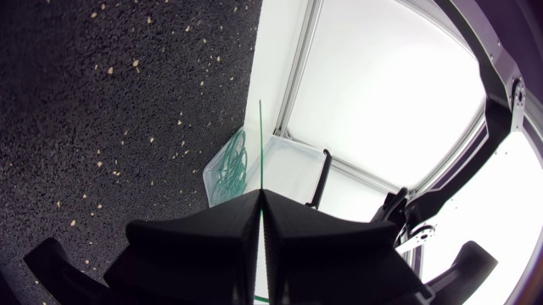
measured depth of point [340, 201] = 71.6 centimeters
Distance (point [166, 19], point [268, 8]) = 24.4 centimeters
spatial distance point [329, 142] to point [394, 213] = 58.5 centimeters
